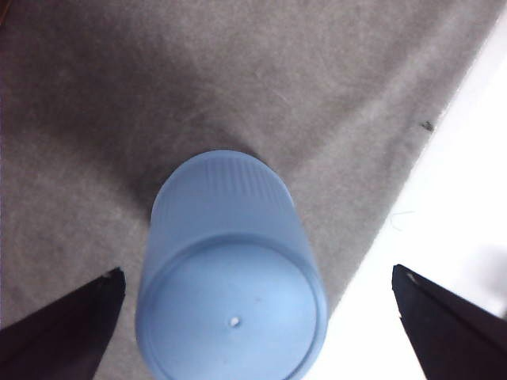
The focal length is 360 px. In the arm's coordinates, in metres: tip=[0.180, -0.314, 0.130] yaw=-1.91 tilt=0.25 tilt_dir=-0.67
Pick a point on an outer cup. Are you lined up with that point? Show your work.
Outer cup: at (233, 306)
Spot straight below the gripper: (262, 276)
Offset right in the image ≈ -0.010 m
Offset up in the image ≈ -0.001 m
Image right, in the arm's axes = (cos(yaw), sin(yaw)) = (cos(-1.91), sin(-1.91)) = (-0.333, -0.943)
Image up, in the arm's axes = (-sin(yaw), cos(yaw)) = (0.943, -0.333)
Move = offset right × image right + offset up × image up = -0.010 × (-0.333, -0.943) + (-0.001) × (0.943, -0.333) = (0.002, 0.010) m
Target = tip + move = (0.180, -0.314) + (0.002, 0.010) = (0.182, -0.304) m
Distance to move = √(0.002² + 0.010²) = 0.010 m
Lined up (within 0.02 m)? 0.010 < 0.02, so yes
